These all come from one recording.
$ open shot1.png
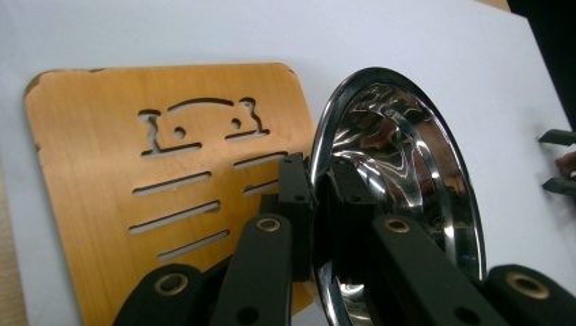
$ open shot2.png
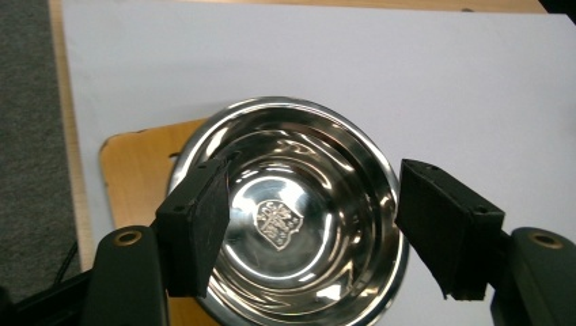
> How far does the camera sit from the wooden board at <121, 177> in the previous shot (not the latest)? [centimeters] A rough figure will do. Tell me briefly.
Roughly 13 centimeters from the viewpoint.
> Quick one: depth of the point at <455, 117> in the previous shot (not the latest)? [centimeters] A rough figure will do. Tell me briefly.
31 centimeters or so.
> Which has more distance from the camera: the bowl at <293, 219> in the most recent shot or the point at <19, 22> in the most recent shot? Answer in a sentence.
The point at <19, 22> in the most recent shot is farther.
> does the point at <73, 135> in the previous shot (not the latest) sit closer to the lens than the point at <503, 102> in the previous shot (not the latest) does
Yes.
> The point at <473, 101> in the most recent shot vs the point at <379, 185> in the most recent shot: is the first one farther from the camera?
Yes.
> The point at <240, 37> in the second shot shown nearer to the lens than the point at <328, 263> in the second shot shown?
No.
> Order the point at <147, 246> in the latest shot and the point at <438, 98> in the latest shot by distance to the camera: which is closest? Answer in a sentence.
The point at <147, 246> in the latest shot is closer.
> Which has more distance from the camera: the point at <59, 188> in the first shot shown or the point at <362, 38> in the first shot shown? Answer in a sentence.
The more distant is the point at <362, 38> in the first shot shown.
